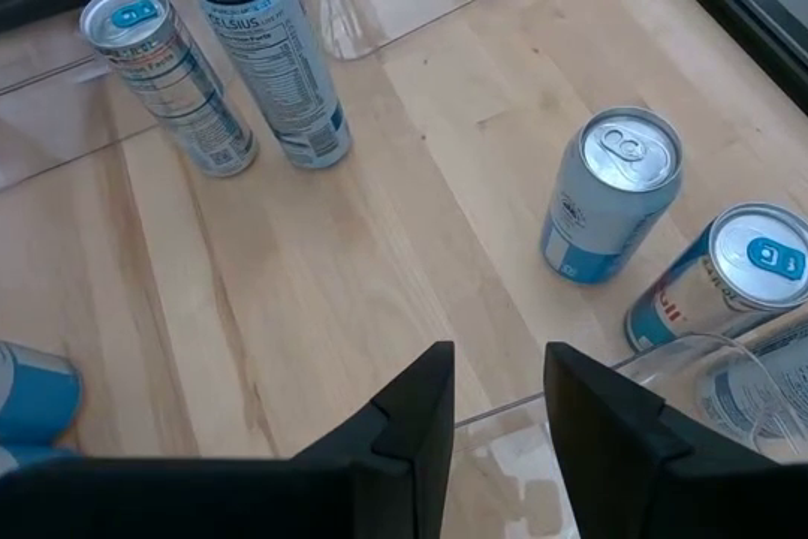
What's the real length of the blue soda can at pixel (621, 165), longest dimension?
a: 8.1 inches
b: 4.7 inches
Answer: b
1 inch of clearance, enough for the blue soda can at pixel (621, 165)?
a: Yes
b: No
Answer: b
